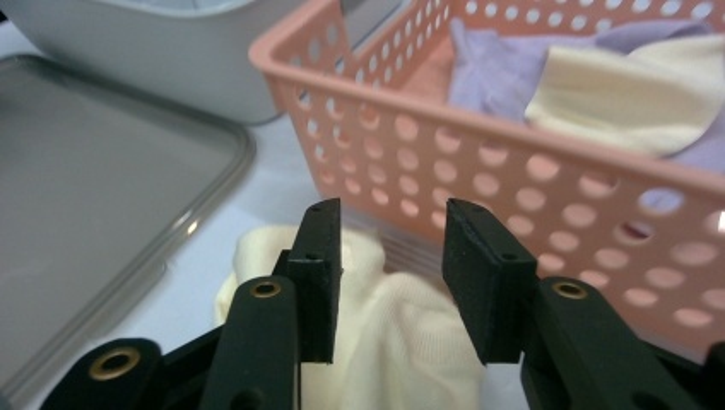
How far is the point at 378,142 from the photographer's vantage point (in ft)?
0.463

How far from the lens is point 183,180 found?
0.222m

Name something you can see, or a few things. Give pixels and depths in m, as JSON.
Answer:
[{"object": "grey tray", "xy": [94, 197], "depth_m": 0.220}, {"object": "cream sock", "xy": [402, 340], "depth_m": 0.144}, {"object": "pink basket", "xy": [477, 161], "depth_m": 0.121}]

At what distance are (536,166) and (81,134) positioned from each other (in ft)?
0.976

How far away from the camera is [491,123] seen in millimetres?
107

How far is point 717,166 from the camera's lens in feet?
0.544

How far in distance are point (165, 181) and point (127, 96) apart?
116 mm

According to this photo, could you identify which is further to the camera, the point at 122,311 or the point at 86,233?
the point at 86,233

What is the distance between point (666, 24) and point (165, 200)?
1.019 ft

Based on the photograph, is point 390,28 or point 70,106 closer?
point 390,28

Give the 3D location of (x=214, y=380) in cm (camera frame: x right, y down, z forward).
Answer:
(-1.9, 2.3, 4.9)

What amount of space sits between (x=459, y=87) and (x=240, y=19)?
128 mm

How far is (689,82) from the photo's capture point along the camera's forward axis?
176 millimetres

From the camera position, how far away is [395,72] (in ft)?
0.785

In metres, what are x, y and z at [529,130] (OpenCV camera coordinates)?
(0.047, -0.021, 0.103)

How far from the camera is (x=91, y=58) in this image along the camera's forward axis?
11.21 inches

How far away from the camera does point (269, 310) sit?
63 mm

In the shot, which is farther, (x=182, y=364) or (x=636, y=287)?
(x=636, y=287)
